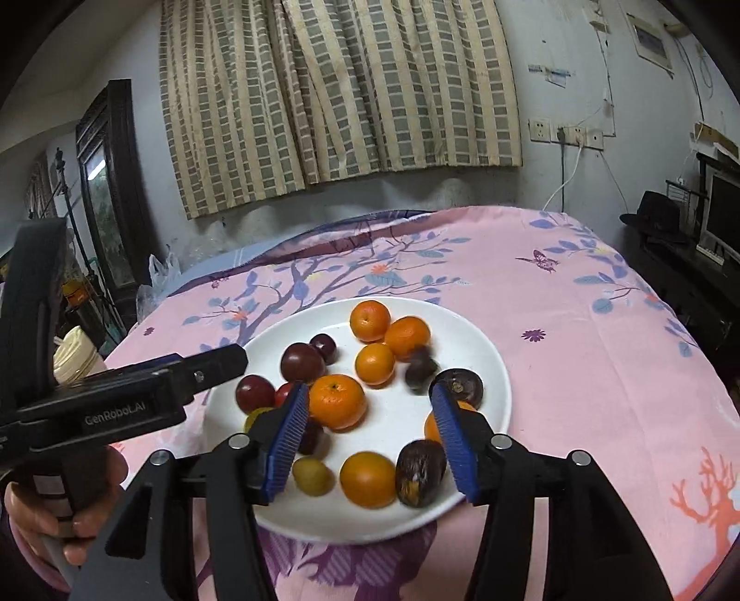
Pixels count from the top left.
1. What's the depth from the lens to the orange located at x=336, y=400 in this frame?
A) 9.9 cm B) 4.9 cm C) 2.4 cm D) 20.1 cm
D
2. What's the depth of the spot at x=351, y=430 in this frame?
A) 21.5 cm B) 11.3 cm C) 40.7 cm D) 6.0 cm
A
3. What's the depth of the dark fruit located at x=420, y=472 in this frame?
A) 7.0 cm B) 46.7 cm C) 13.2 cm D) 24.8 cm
C
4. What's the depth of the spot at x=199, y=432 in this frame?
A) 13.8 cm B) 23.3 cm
B
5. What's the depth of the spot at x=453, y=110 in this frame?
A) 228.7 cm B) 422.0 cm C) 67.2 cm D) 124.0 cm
C
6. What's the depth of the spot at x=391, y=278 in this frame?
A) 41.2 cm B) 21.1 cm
A
